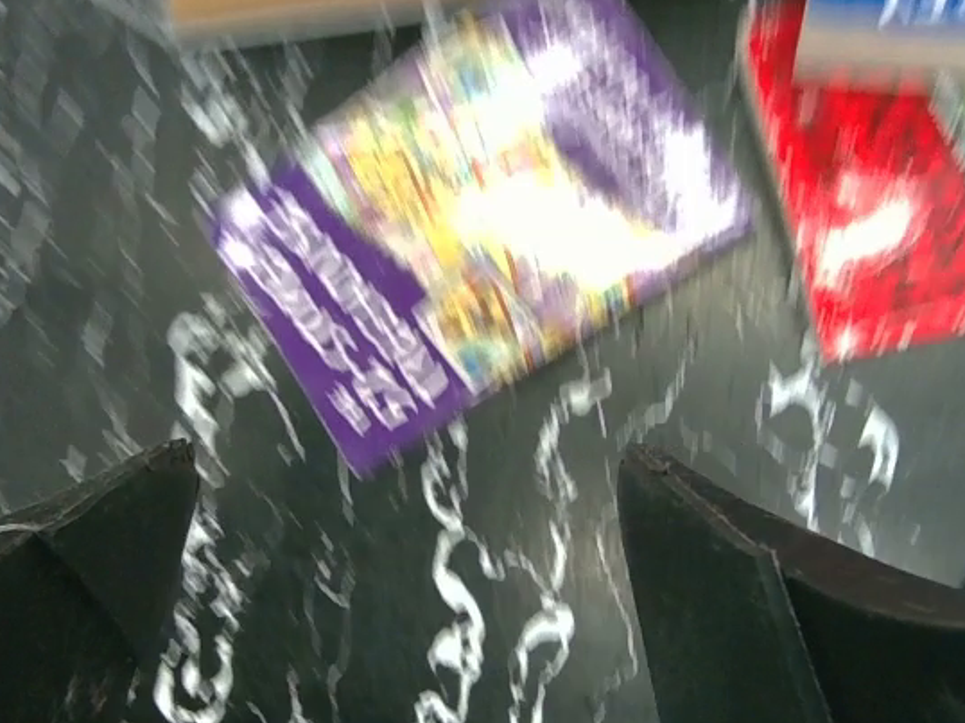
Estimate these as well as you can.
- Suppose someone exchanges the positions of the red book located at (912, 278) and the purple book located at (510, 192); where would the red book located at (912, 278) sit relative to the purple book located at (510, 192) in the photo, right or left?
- Left
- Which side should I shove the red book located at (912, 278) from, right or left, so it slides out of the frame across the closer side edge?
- Left
